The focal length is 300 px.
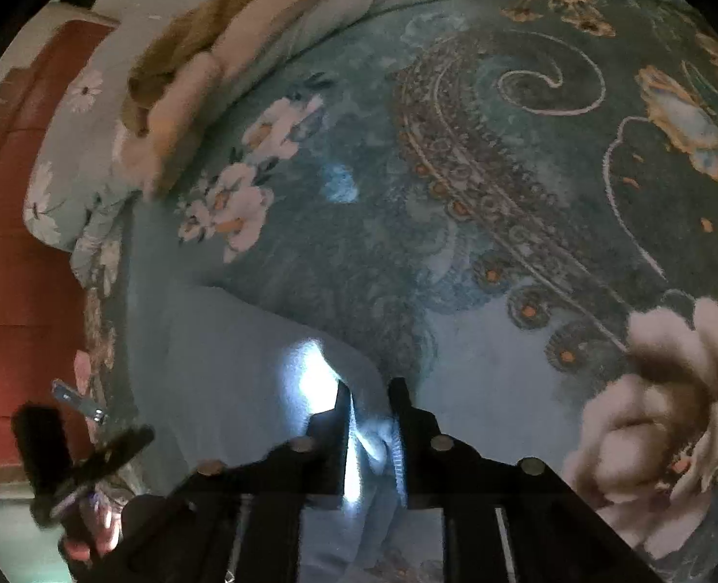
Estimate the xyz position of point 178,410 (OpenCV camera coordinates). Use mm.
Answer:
(-203, 129, 270)

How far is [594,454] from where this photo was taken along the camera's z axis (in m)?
0.092

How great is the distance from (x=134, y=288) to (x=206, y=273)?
9.73 inches

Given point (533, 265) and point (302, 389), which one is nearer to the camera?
point (533, 265)

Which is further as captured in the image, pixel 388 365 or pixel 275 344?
pixel 275 344

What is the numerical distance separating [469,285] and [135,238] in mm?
508

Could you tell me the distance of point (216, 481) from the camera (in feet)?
0.199

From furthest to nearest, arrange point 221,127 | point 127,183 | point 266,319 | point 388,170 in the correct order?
1. point 127,183
2. point 221,127
3. point 266,319
4. point 388,170

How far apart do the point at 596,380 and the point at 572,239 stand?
0.217ft

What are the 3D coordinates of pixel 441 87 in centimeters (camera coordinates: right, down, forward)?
(4.9, -12.7, 14.7)

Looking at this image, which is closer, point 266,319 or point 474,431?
point 474,431

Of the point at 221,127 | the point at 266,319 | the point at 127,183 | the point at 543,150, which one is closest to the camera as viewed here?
the point at 543,150

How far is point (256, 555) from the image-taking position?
1.52 inches

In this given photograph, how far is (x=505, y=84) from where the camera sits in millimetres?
127

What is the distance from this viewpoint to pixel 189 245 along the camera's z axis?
276 mm

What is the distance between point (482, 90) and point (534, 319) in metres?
0.132

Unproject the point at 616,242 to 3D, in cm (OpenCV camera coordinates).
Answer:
(11.8, -2.5, 9.8)

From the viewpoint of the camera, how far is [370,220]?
0.165 m

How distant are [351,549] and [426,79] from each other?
1.035ft

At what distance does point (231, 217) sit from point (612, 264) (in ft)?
0.879

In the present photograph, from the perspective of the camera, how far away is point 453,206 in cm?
14.2

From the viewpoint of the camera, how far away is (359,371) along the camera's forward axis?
149mm

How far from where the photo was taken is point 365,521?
0.471ft
